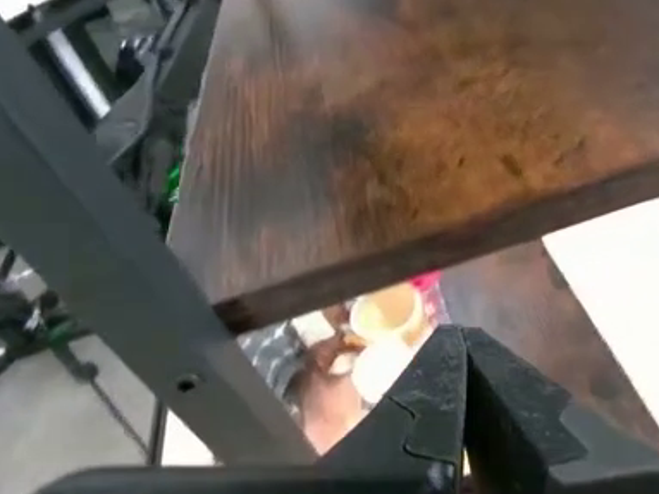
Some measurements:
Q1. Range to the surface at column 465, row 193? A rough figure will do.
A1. Maybe 12cm.

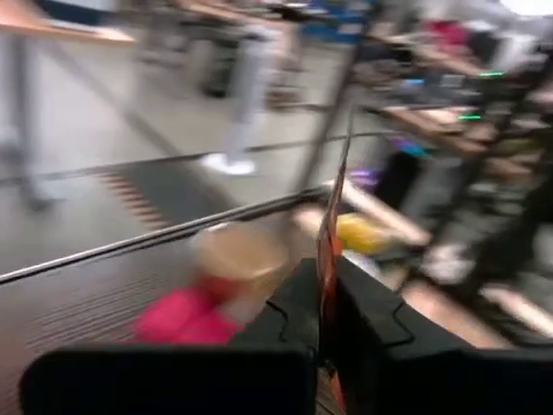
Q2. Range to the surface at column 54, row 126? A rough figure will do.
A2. Maybe 242cm.

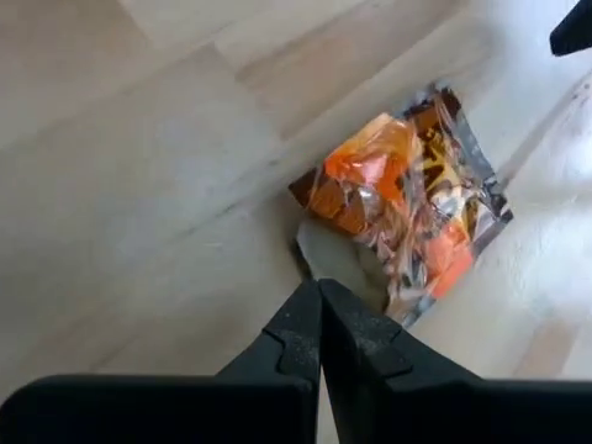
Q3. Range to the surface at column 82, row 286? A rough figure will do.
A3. Maybe 11cm.

